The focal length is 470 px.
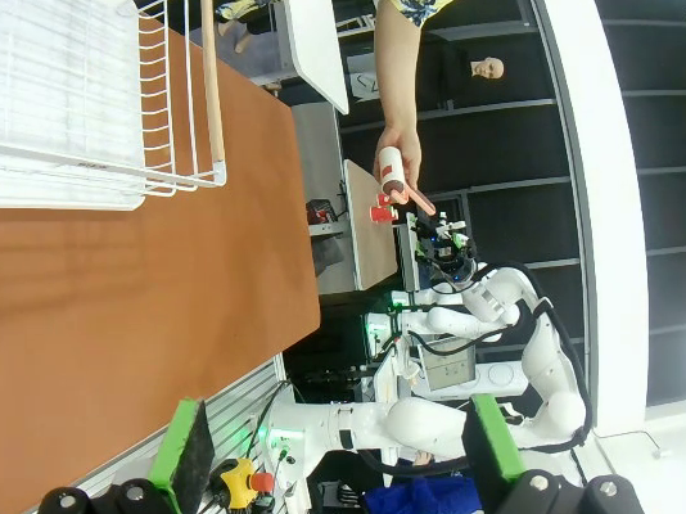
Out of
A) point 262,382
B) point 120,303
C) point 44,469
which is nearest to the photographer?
point 44,469

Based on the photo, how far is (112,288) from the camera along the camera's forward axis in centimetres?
48.6

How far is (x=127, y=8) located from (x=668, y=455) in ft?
14.098

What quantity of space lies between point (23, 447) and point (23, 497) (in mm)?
47

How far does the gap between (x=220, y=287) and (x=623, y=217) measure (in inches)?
142.52

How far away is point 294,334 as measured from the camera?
1043mm

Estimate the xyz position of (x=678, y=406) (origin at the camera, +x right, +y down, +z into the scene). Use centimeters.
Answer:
(314.7, 134.6, 338.1)

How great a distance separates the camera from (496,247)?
3702 millimetres

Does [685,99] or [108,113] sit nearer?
[108,113]

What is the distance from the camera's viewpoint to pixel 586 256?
351.9 centimetres

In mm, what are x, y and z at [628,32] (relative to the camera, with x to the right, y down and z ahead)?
(2403, -1911, 3083)

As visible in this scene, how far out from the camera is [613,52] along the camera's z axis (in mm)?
3144

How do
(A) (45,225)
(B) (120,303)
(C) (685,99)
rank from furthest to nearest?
(C) (685,99)
(B) (120,303)
(A) (45,225)

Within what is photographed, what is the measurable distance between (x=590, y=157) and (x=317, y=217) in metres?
2.422

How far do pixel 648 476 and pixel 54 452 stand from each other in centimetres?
390.5

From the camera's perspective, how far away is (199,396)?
2.059ft

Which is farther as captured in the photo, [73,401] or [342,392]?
[342,392]

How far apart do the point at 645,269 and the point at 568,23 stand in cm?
212.8

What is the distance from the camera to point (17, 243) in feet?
1.166

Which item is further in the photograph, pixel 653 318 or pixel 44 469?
pixel 653 318

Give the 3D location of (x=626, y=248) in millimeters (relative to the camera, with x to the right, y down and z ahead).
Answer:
(2340, -93, 3364)

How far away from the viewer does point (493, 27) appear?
340.9 centimetres

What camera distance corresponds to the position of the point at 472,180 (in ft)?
11.985
